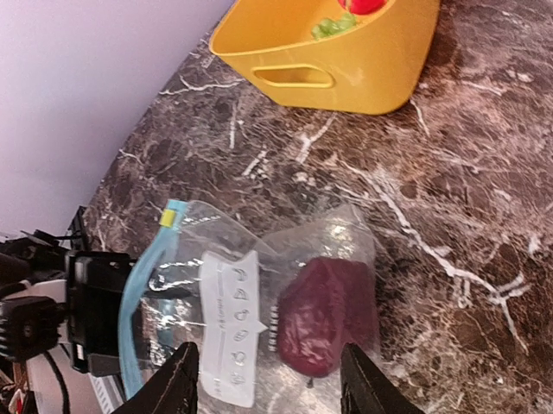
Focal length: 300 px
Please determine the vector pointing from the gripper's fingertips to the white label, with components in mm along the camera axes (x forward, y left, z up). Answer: [80, 24, 6]
